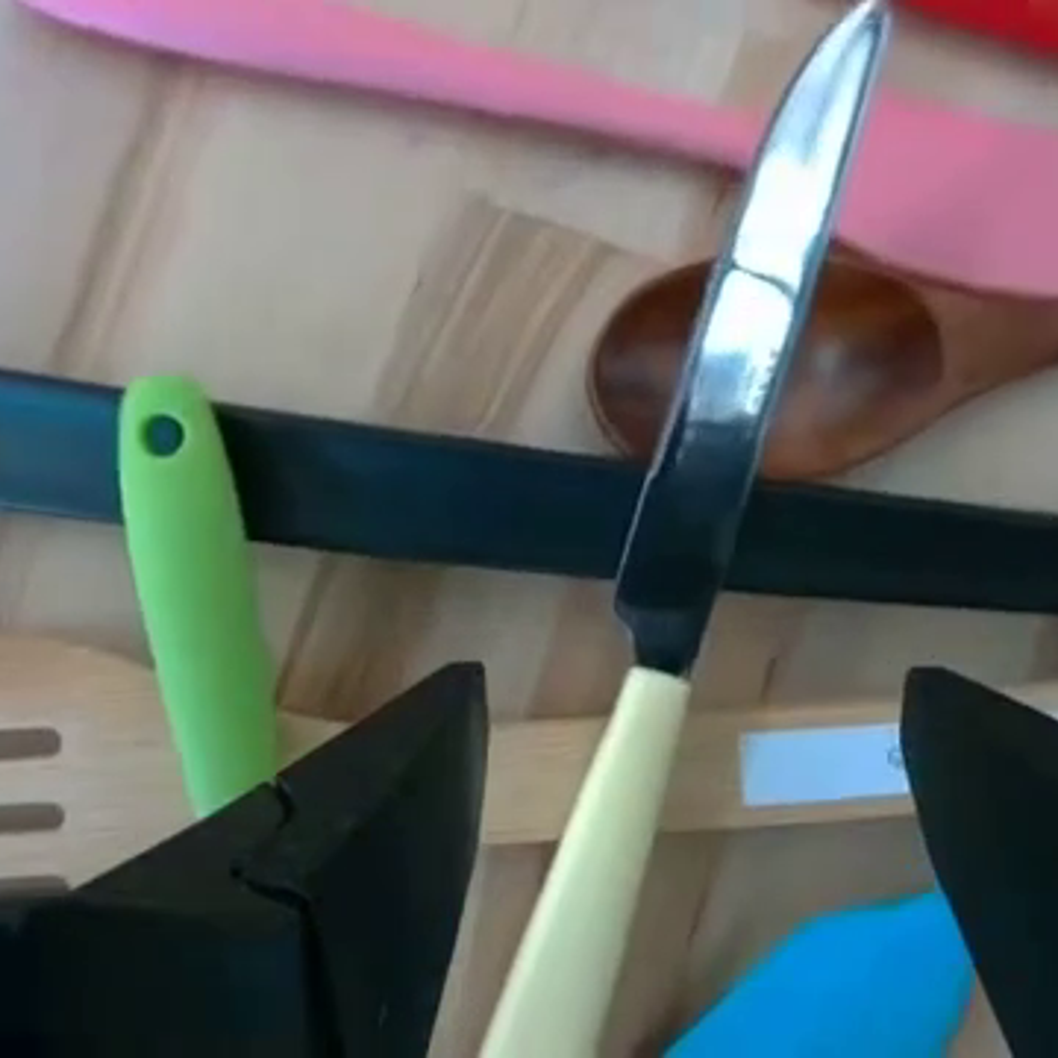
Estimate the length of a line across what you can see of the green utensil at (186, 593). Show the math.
Actual size ~ 1.6 cm
Edge pixels: (142, 603), (252, 580)
Size in the image = sqrt((252 - 142)**2 + (603 - 580)**2) = 112 px
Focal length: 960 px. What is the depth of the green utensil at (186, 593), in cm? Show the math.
Distance = focal length * actual size / size in the image = 960 * 1.6 / 112 = 13.7 cm
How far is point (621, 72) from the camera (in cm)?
17.5
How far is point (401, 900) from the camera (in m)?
0.076
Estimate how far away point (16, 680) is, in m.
0.159
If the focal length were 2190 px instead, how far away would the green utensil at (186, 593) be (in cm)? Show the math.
Distance = focal length * actual size / size in the image = 2190 * 1.6 / 112 = 31.3 cm
